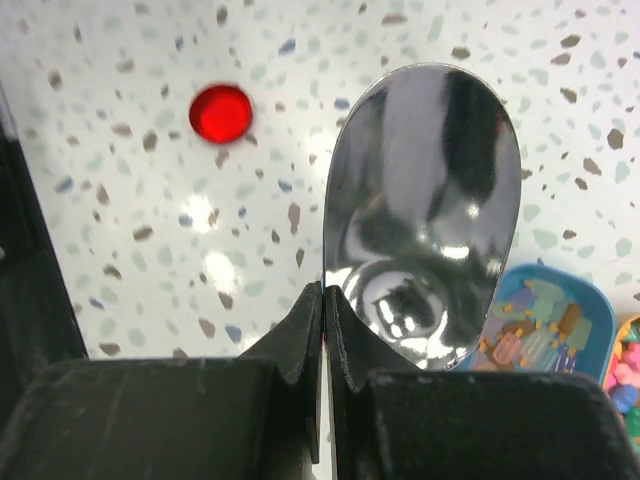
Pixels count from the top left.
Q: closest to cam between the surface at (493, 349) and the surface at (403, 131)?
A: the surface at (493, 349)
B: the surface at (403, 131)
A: B
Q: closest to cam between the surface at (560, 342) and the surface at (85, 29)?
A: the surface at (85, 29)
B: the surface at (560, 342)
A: B
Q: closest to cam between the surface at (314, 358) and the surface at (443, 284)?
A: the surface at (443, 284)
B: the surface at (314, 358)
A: B
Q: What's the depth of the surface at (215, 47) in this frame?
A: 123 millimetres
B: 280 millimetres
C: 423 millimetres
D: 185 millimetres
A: C
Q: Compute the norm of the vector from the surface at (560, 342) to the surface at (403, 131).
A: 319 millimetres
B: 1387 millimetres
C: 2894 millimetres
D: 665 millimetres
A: A
